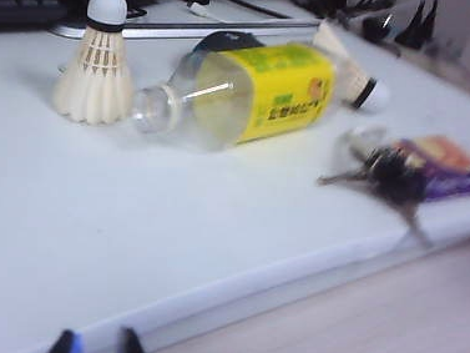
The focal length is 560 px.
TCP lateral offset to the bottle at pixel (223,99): 49 millimetres right
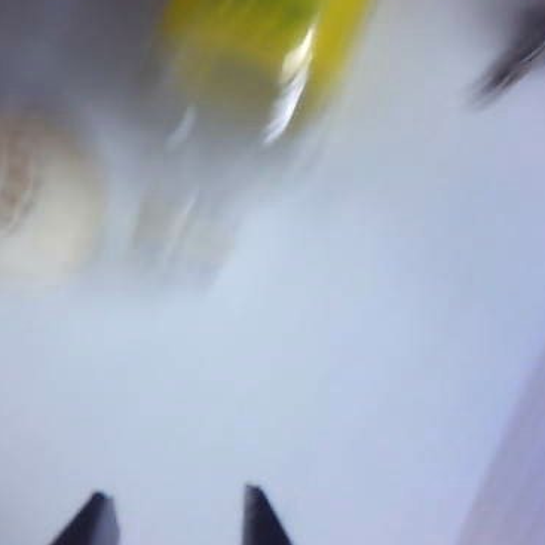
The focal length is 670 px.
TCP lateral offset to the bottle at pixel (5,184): 61 millimetres left
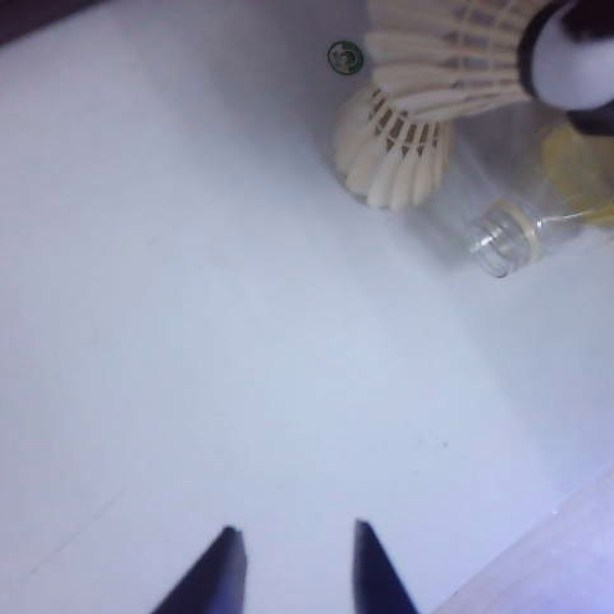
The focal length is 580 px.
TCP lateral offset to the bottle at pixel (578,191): 103 millimetres right
